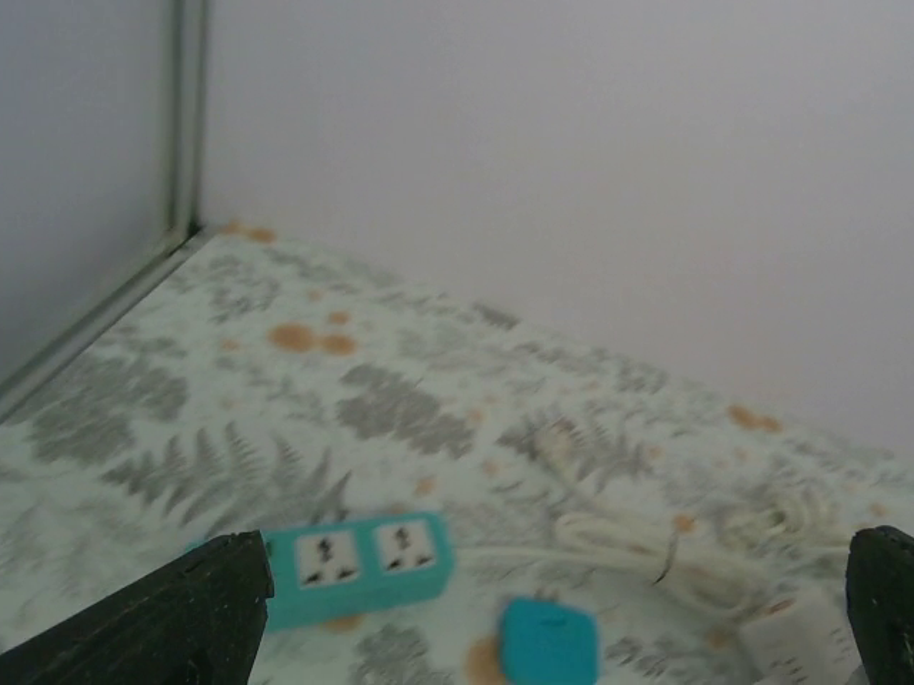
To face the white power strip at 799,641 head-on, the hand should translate 6.8 in to the right and 11.7 in down.
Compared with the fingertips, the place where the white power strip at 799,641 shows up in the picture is lower.
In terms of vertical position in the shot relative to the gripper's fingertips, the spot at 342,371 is further up.
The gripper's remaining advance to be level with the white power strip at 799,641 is 9.0 in.
